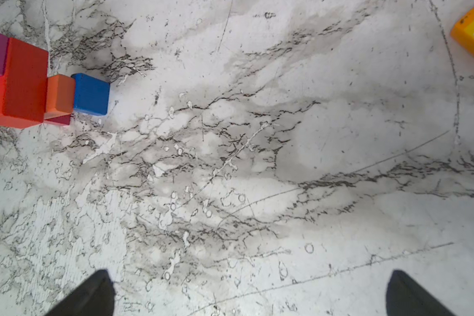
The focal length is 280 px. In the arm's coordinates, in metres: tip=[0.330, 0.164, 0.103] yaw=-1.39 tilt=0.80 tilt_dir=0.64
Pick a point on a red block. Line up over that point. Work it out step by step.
Red block: pixel (14, 107)
Going straight down, the gripper lands at: (309, 246)
Error right in the image ≈ -0.204 m
Error up in the image ≈ 0.091 m
Image right, in the arm's axes = (cos(yaw), sin(yaw)) = (cos(-1.39), sin(-1.39)) = (0.180, -0.984)
Image up, in the arm's axes = (-sin(yaw), cos(yaw)) = (0.984, 0.180)
Move = error right × image right + error up × image up = -0.204 × (0.180, -0.984) + 0.091 × (0.984, 0.180) = (0.053, 0.217) m
Target = tip + move = (0.330, 0.164) + (0.053, 0.217) = (0.383, 0.381) m
Length of the move = √(0.053² + 0.217²) = 0.223 m
Lined up to begin with (within 0.02 m)? 0.223 ≥ 0.02, so no
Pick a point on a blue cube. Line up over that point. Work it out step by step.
Blue cube: pixel (92, 89)
Going straight down, the gripper lands at: (309, 246)
Error right in the image ≈ -0.187 m
Error up in the image ≈ 0.118 m
Image right, in the arm's axes = (cos(yaw), sin(yaw)) = (cos(-1.39), sin(-1.39)) = (0.180, -0.984)
Image up, in the arm's axes = (-sin(yaw), cos(yaw)) = (0.984, 0.180)
Move = error right × image right + error up × image up = -0.187 × (0.180, -0.984) + 0.118 × (0.984, 0.180) = (0.082, 0.205) m
Target = tip + move = (0.330, 0.164) + (0.082, 0.205) = (0.412, 0.369) m
Length of the move = √(0.082² + 0.205²) = 0.221 m
Lined up to begin with (within 0.02 m)? 0.221 ≥ 0.02, so no
